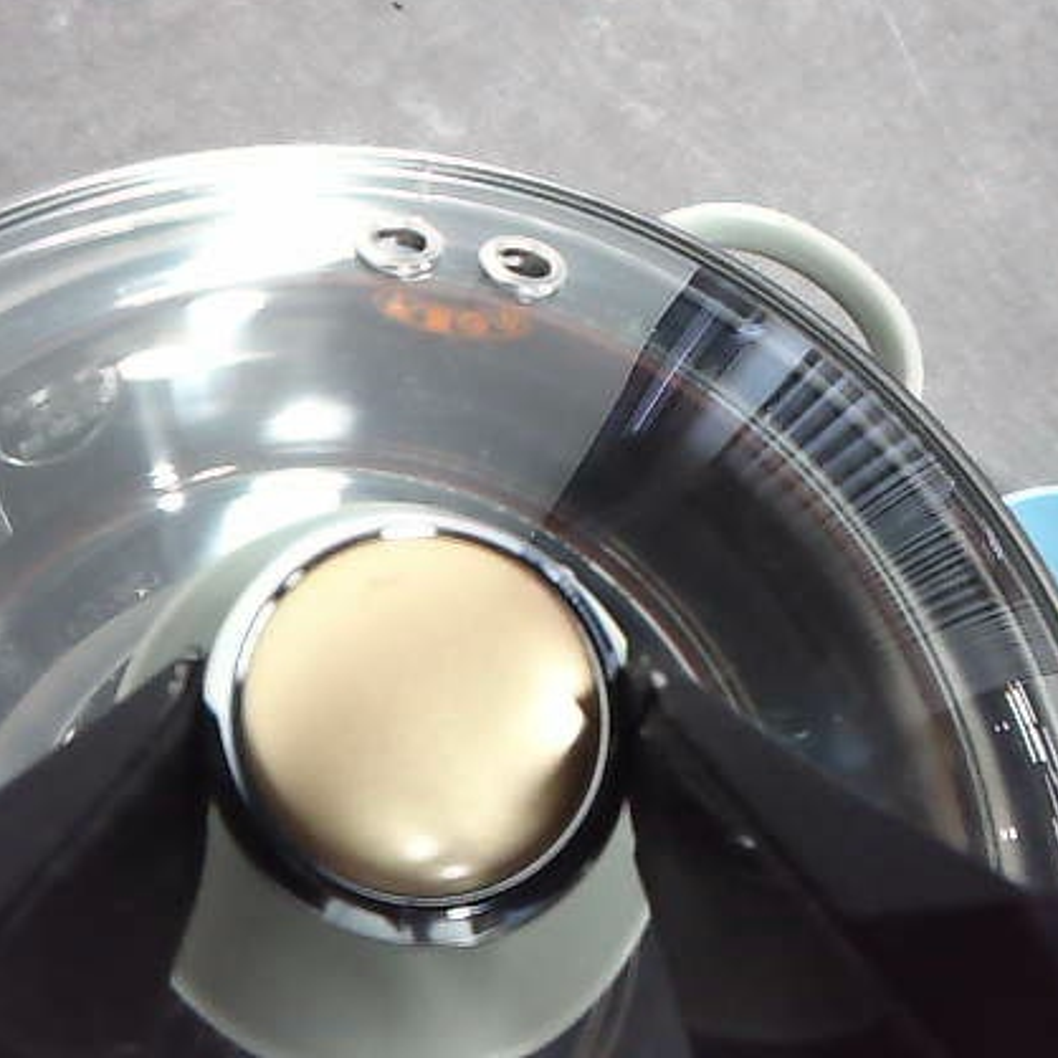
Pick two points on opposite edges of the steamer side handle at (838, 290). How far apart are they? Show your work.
Physical size ~ 5.3 cm
Endpoints: (714, 203), (921, 349)
Apparent size = sqrt((921 - 714)**2 + (349 - 203)**2) = 253 px
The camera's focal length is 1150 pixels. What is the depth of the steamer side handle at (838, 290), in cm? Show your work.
Depth = focal length * physical size / apparent size = 1150 * 5.3 / 253 = 24.1 cm
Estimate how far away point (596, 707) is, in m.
0.113
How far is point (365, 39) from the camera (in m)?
0.432
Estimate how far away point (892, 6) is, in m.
0.472
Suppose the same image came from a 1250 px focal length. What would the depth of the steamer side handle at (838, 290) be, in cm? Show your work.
Depth = focal length * physical size / apparent size = 1250 * 5.3 / 253 = 26.2 cm
